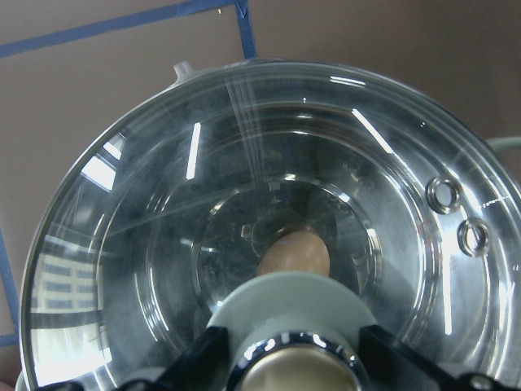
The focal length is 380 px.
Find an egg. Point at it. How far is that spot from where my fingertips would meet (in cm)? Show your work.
Where the fingertips would meet: pixel (290, 334), depth ≈ 16.0 cm
Egg: pixel (301, 250), depth ≈ 23.6 cm
Forward = object depth - fingertip depth = 23.6 - 16.0 = 7.6 cm
Right of the fingertips ≈ 1.2 cm
Down from the fingertips ≈ -2.4 cm
Straight-line distance = sqrt(forward^2 + right^2 + down^2) = sqrt(7.6^2 + 1.2^2 + (-2.4)^2) = 8.1 cm
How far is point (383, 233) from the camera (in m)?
0.25
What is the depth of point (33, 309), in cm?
17.3
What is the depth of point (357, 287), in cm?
26.3
